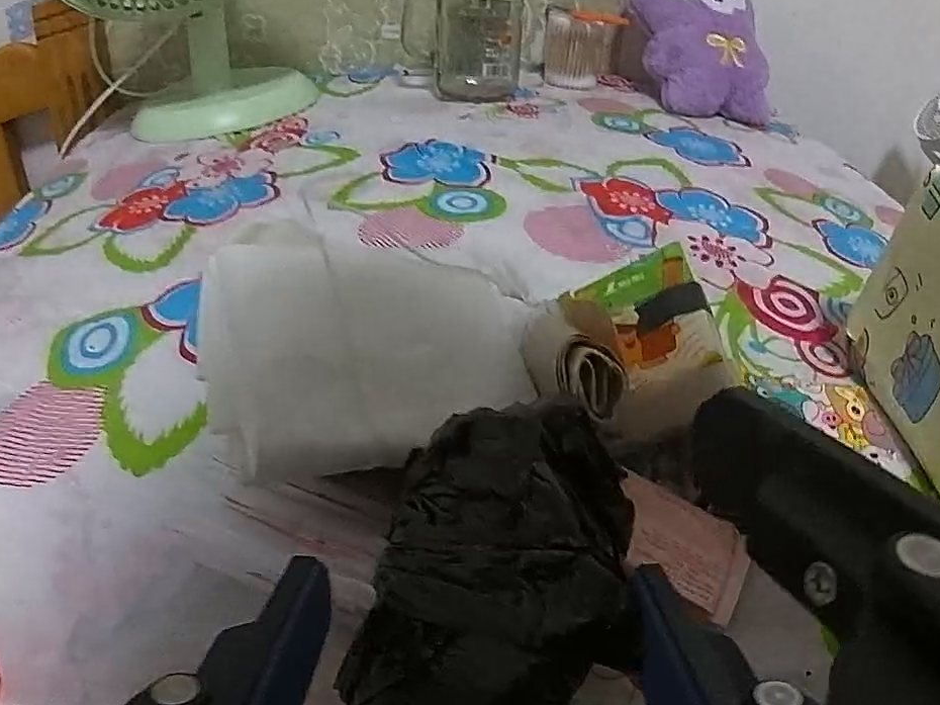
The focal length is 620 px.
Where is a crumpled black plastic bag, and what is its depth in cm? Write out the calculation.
Location: (486, 613)
Endpoints: (377, 592), (591, 664)
Size in the image = √((591 - 377)² + (664 - 592)²) = 226 px
Actual size ≈ 4.3 cm
Distance from the camera = focal length × actual size / size in the image = 620 × 4.3 / 226 = 11.8 cm
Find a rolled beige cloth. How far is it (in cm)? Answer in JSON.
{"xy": [582, 366], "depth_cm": 15.7}
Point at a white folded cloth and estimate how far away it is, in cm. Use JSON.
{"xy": [344, 361], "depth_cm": 14.7}
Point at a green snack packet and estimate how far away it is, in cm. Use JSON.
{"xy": [667, 320], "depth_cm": 18.8}
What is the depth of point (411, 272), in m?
0.168
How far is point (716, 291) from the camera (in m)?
0.279
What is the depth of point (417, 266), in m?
0.171
